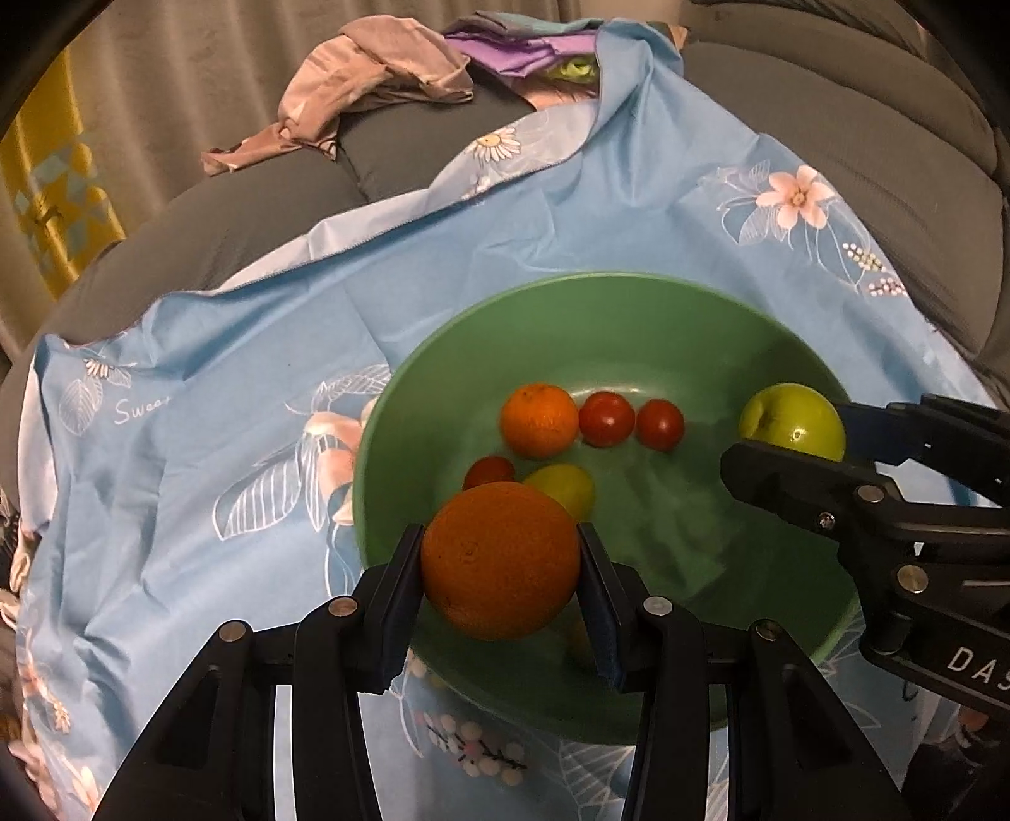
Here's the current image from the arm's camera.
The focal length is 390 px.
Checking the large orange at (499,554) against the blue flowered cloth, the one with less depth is the large orange.
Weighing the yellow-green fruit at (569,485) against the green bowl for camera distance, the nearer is the yellow-green fruit.
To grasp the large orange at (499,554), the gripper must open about four centimetres.
